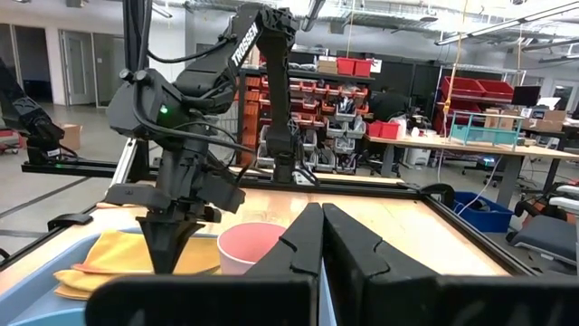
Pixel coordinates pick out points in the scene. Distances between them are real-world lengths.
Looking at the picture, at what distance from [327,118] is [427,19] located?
3222 millimetres

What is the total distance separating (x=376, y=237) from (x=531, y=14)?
16.932 feet

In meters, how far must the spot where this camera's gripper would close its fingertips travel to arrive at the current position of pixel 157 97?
0.264

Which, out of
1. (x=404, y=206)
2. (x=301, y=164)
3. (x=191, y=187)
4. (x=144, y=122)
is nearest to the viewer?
(x=144, y=122)

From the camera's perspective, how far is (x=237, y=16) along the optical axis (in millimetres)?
463

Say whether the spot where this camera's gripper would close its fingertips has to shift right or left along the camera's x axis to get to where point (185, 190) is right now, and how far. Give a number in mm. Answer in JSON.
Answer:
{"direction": "left", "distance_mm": 132}

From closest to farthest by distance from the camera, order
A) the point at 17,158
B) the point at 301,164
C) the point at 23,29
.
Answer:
the point at 301,164 → the point at 17,158 → the point at 23,29

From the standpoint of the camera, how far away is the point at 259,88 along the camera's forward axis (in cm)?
235.3

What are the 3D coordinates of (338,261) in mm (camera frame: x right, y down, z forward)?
(12, 25, 75)

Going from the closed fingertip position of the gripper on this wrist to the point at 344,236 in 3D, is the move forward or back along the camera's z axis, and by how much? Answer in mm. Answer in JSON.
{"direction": "back", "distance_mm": 35}

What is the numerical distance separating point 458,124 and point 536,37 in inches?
130.57

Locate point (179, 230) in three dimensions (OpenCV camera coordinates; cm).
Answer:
(-13.2, 7.9, 34.6)

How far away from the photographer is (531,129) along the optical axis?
9.330 feet

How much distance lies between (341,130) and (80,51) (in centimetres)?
461.2

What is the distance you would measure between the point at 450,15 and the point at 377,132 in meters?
3.259

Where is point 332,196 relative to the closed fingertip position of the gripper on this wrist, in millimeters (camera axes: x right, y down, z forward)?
(92, 60, 605)

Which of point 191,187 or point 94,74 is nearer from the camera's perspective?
point 191,187

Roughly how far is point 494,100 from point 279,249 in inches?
163.65

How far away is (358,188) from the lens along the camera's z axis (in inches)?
29.17

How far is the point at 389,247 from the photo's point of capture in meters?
0.068

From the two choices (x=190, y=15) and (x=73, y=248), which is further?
(x=190, y=15)

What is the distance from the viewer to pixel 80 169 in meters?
0.692

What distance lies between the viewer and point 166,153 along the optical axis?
0.347 metres

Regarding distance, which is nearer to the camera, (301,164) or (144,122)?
(144,122)

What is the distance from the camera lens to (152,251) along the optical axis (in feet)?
1.103

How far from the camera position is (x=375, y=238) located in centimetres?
7.2

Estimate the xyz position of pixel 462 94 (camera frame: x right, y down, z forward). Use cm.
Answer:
(203.7, -81.5, 343.2)
